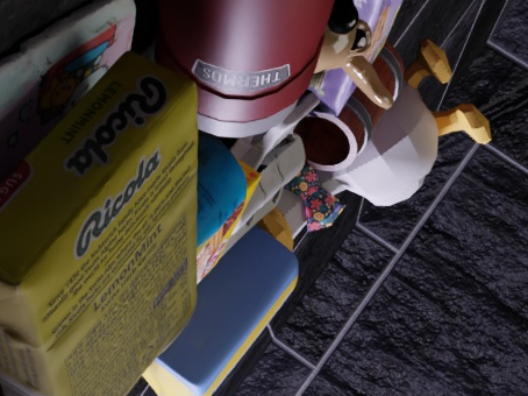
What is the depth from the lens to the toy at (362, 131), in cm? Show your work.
Edge pixels: (279, 238), (469, 103)
Physical size across the view ~ 23.6 cm
Size in pixels = sqrt((469 - 279)**2 + (238 - 103)**2) = 233 px
Focal length ~ 1070 px
Depth = focal length * physical size / size in pixels = 1070 * 23.6 / 233 = 108.4 cm
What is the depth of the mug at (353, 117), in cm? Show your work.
Edge pixels: (395, 51), (307, 165)
Physical size across the view ~ 12.9 cm
Size in pixels = sqrt((395 - 307)**2 + (165 - 51)**2) = 144 px
Depth = focal length * physical size / size in pixels = 1070 * 12.9 / 144 = 95.9 cm
